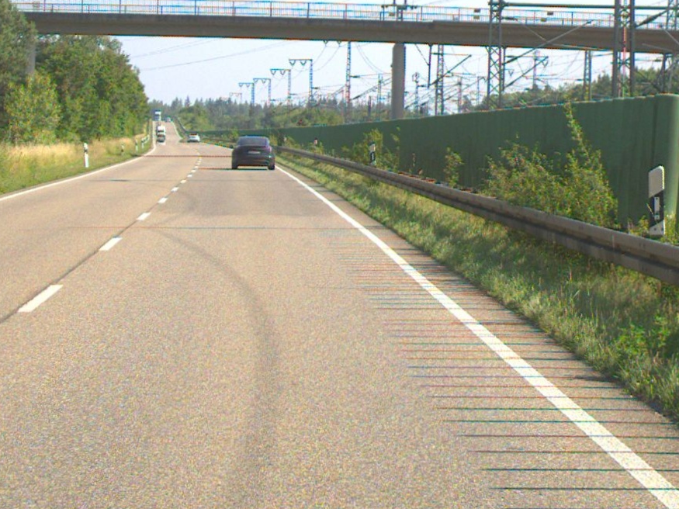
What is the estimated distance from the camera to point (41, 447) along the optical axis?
42.7ft

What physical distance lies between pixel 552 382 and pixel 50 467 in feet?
16.8

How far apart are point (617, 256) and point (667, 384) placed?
9.30 metres

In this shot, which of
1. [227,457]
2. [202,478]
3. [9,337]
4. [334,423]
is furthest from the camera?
[9,337]

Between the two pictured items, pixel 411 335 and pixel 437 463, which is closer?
pixel 437 463

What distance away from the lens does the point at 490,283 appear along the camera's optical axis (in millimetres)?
27356

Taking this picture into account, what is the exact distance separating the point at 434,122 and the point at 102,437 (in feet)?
148

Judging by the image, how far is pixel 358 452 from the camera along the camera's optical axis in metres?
12.9

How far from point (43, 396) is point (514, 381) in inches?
123

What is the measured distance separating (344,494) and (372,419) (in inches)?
119

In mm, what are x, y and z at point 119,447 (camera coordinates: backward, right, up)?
(-13010, -1078, -935)

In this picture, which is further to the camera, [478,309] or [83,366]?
[478,309]

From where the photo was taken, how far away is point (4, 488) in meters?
11.5

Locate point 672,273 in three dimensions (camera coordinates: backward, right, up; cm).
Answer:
(-2132, 266, -15)

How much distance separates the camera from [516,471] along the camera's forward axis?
12303 millimetres

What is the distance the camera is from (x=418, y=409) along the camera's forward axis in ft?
49.1

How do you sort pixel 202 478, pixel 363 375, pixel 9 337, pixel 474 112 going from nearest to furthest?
1. pixel 202 478
2. pixel 363 375
3. pixel 9 337
4. pixel 474 112

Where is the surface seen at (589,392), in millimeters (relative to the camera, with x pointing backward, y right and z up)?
(-16037, 1499, -821)

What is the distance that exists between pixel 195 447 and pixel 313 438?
77 centimetres

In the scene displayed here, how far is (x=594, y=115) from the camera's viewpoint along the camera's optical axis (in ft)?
98.1

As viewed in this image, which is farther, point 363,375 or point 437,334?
point 437,334

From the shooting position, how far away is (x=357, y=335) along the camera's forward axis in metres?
20.2

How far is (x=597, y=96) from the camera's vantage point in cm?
2653
